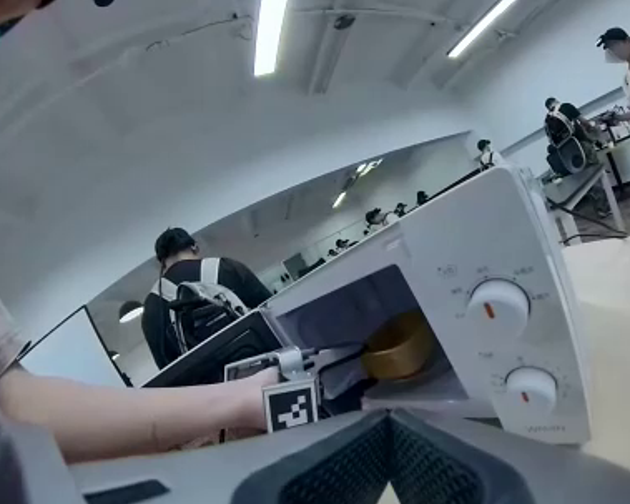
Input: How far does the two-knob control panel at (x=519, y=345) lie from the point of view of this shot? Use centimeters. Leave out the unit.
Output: 12.0
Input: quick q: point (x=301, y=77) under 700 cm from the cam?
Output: yep
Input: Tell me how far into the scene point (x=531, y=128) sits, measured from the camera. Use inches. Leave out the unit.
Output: 116.5
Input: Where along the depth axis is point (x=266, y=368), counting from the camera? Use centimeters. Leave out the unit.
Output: 29.0
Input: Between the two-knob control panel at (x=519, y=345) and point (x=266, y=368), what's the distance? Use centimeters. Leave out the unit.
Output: 26.8
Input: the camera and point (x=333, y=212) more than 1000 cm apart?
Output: nope
